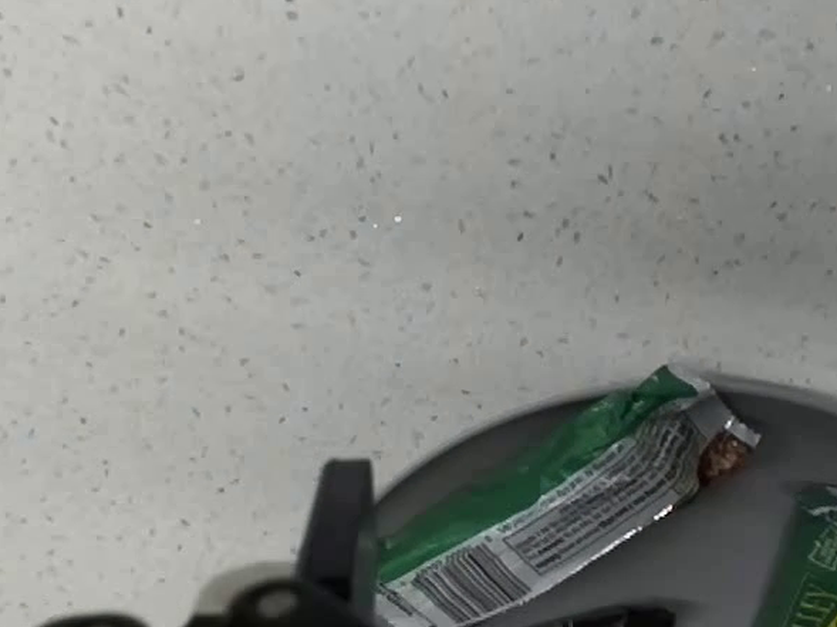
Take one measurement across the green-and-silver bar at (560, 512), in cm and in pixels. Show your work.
True span ≈ 4.1 cm
Endpoints: (524, 454), (592, 562)
Span in pixels = sqrt((592 - 524)^2 + (562 - 454)^2) = 128 px
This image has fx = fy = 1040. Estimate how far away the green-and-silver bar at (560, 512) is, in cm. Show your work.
Depth = focal length * true span / span in pixels = 1040 * 4.1 / 128 = 33.3 cm
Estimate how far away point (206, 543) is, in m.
0.36
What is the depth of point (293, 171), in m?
0.31
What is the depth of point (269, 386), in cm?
33.6
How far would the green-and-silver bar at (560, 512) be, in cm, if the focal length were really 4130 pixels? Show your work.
Depth = focal length * true span / span in pixels = 4130 * 4.1 / 128 = 132.3 cm
